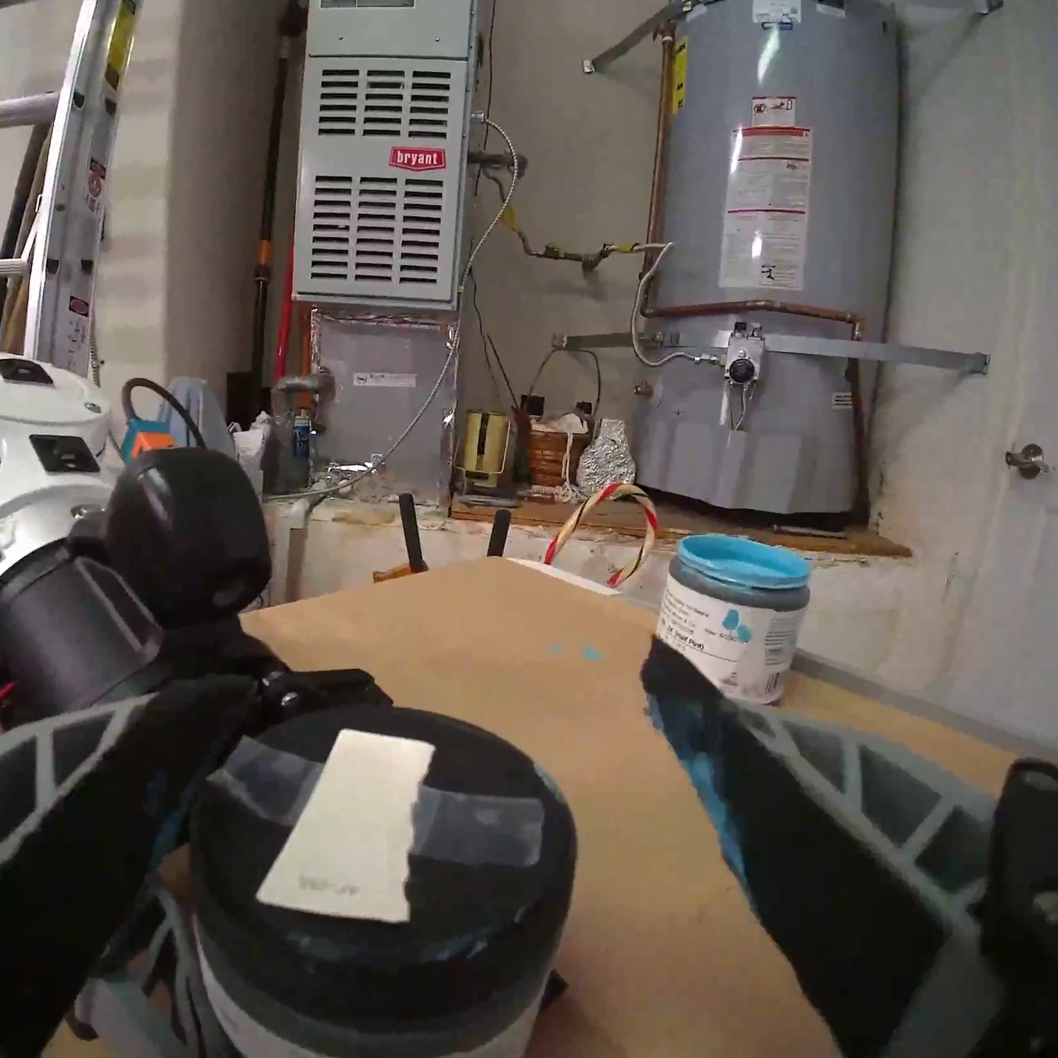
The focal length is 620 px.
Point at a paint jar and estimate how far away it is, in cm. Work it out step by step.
Location: (738, 595)
Edges: (663, 597), (797, 635)
Size in pixels = √((797 − 663)² + (635 − 597)²) = 139 px
True size ≈ 6.8 cm
Distance = focal length × true size ÷ size in pixels = 620 × 6.8 ÷ 139 = 30.3 cm
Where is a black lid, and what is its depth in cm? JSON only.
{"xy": [483, 929], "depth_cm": 8.5}
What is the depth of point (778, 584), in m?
0.289
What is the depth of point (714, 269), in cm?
143.3
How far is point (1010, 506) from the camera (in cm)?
112.2
